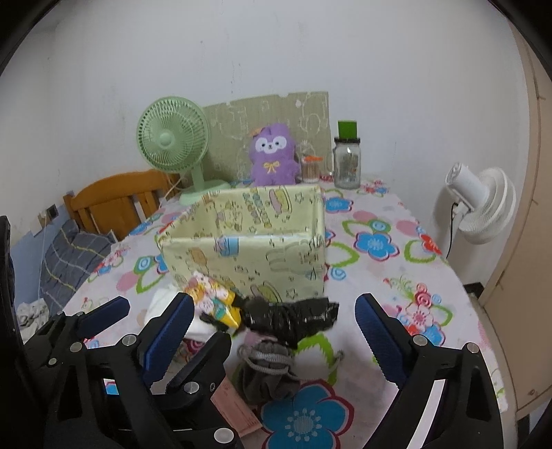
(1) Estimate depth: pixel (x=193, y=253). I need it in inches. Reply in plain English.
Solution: The z-distance from the camera to pixel (x=193, y=253) is 8.9 in.
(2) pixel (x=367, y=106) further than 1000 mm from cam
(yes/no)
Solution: No
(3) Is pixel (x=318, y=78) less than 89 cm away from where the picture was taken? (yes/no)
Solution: Yes
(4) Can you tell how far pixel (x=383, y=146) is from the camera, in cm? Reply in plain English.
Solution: Along the camera's viewing axis, pixel (x=383, y=146) is 59.0 cm out.
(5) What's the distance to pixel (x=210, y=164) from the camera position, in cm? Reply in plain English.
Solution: Seen from the camera, pixel (x=210, y=164) lies at a depth of 70.4 cm.
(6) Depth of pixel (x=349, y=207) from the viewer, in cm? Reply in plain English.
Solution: Pixel (x=349, y=207) lies at roughly 45.4 cm from the camera.
